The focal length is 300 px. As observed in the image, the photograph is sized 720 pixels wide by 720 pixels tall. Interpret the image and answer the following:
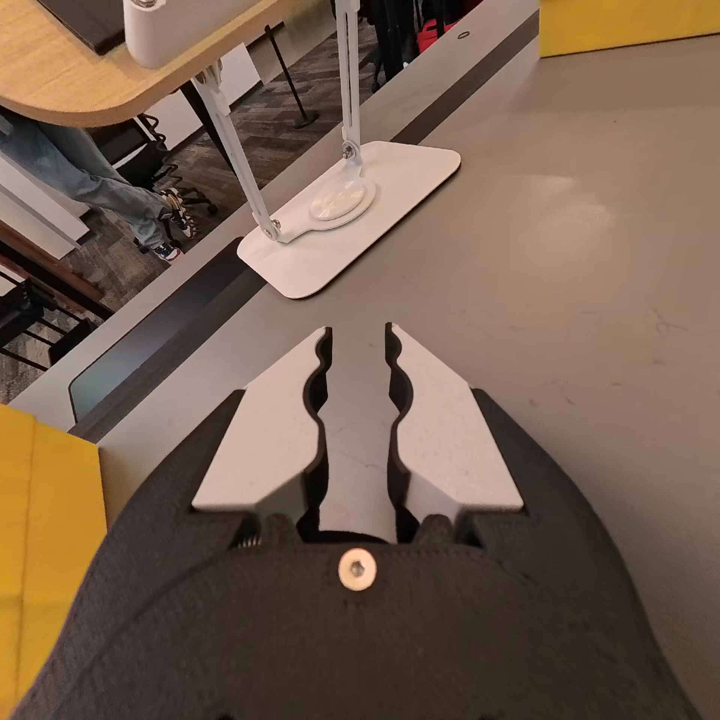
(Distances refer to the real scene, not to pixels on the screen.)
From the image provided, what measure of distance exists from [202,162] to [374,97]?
11.170 ft

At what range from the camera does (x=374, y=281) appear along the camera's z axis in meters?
0.254

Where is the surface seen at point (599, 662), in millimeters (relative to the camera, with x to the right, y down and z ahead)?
(32, 40, 40)

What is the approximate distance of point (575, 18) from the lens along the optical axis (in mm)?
312

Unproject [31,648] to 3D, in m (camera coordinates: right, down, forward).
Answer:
(-0.145, 0.128, 0.133)

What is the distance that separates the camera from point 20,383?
6.078 ft

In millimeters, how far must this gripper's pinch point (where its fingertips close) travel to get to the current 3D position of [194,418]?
170

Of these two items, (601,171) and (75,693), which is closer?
(75,693)

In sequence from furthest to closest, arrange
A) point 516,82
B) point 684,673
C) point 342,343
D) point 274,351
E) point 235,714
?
point 516,82 > point 274,351 > point 342,343 > point 684,673 > point 235,714

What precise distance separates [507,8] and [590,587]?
2.472 feet

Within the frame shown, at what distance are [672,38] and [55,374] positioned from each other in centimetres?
73.0

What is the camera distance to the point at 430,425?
0.081 metres

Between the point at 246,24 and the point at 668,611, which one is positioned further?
the point at 246,24

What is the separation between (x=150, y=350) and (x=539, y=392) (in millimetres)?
347

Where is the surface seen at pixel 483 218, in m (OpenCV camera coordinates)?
(0.102, -0.116, 0.248)

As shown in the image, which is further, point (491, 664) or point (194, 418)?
point (194, 418)

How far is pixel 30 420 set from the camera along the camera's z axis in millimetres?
216

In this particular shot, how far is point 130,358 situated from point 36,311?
159.1cm

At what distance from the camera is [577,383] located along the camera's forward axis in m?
0.160

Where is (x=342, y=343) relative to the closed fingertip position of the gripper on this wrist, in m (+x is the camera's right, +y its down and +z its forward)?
(-0.013, 0.003, 0.078)

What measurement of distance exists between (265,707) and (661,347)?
0.689 ft

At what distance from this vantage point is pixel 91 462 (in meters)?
0.240

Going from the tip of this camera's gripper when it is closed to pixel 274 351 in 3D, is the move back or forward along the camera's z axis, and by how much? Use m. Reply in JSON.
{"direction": "forward", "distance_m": 0.098}

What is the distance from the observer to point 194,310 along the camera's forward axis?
32.4 centimetres

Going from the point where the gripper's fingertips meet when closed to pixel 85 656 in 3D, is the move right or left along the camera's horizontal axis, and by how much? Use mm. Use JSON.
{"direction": "left", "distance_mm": 40}

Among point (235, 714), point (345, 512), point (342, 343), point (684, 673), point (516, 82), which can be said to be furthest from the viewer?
point (516, 82)

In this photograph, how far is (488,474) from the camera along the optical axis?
0.068m
